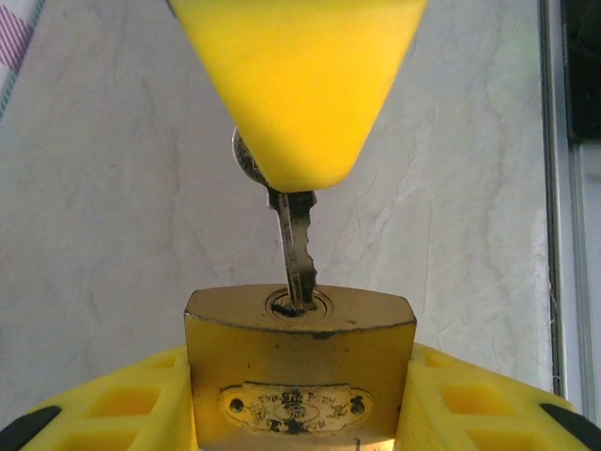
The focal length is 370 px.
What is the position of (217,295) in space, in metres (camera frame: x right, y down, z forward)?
(-0.017, 0.015, 0.081)

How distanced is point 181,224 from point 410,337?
36.4cm

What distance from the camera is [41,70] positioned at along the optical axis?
556 millimetres

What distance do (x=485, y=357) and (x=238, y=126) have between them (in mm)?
304

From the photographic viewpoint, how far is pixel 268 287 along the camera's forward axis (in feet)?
0.277

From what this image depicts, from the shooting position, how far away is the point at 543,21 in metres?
0.355

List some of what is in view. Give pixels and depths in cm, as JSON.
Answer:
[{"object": "slim steel key", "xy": [298, 252], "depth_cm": 7.6}, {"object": "squat brass padlock", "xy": [299, 371], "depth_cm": 7.2}]

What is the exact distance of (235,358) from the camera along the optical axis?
0.236 ft

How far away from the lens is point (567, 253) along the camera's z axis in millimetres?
292

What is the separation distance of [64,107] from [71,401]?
575 mm

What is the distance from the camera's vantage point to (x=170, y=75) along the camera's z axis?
47.5cm

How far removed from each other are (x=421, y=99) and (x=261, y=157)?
35.1 centimetres

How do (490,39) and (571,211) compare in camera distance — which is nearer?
(571,211)

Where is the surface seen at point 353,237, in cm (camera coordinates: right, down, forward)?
(5.5, 1.0, 34.7)

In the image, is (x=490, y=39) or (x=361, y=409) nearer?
(x=361, y=409)

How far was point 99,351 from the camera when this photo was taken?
389mm

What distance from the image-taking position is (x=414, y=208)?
13.32 inches
